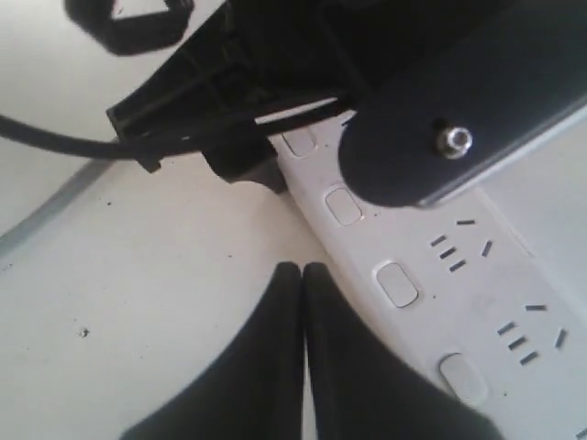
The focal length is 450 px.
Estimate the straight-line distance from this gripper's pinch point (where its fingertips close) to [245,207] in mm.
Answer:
131

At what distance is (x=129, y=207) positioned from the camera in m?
0.256

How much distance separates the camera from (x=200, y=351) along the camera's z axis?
0.717ft

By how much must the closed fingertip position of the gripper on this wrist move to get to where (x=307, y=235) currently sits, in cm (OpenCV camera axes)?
(0.9, -1.4, 11.4)

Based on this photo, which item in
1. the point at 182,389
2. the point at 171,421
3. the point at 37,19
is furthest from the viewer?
the point at 37,19

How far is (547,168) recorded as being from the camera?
23.2cm

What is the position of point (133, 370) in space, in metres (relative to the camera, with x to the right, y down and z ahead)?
(-0.076, 0.082, 0.219)

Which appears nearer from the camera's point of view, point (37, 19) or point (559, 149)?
point (559, 149)

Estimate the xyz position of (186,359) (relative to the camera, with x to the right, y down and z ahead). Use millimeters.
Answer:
(-51, 77, 218)

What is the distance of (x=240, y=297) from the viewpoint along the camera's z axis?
0.743 ft

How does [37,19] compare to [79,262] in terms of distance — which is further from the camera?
[37,19]

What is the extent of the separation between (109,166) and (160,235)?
0.058 meters

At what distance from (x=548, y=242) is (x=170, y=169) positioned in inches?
7.92

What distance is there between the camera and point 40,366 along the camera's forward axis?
226 millimetres

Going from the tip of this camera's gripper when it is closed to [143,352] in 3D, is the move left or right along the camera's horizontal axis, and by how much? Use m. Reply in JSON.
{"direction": "left", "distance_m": 0.072}

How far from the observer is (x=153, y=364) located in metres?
0.219

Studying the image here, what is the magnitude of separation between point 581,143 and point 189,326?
219 millimetres

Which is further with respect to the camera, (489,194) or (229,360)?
(489,194)

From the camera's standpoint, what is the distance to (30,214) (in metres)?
0.264

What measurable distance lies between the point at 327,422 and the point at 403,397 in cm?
1.5

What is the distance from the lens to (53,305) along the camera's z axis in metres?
0.239

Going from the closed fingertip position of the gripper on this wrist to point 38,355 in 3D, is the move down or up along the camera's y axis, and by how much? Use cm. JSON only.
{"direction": "down", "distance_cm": 4.6}

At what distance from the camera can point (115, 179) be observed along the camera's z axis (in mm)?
265

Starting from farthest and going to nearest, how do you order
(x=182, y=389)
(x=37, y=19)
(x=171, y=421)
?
(x=37, y=19) > (x=182, y=389) > (x=171, y=421)

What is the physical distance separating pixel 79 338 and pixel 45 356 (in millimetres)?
18

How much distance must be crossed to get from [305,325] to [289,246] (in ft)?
0.443

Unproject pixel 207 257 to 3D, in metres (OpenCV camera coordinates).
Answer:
(-0.044, 0.030, 0.238)
